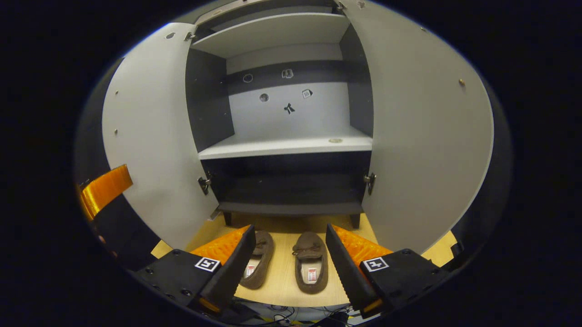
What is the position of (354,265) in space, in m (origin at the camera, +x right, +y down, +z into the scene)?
(0.042, 0.074, 0.068)

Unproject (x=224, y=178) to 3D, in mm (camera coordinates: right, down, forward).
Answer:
(-244, 47, 485)

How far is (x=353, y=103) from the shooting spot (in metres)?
0.422

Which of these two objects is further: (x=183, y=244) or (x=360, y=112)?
(x=360, y=112)

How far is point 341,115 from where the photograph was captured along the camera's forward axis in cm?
50.3

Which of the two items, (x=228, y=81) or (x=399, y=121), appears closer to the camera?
(x=399, y=121)

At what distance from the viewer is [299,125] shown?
545mm

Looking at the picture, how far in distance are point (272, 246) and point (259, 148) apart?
1.022 ft

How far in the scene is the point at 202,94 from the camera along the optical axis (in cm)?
34.7

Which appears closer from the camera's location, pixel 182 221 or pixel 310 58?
pixel 182 221

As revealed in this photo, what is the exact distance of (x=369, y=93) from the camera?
0.892 feet

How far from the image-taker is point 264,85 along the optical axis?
1.580 feet

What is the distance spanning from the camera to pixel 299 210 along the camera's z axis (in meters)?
0.399

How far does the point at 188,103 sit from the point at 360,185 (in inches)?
22.07

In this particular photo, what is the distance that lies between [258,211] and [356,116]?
1.510ft

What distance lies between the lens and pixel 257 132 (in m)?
0.578

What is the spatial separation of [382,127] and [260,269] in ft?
1.482

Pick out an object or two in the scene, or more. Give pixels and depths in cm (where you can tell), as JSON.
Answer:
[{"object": "floor", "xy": [282, 281]}, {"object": "shoe cabinet", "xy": [287, 145], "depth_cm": 32.4}]
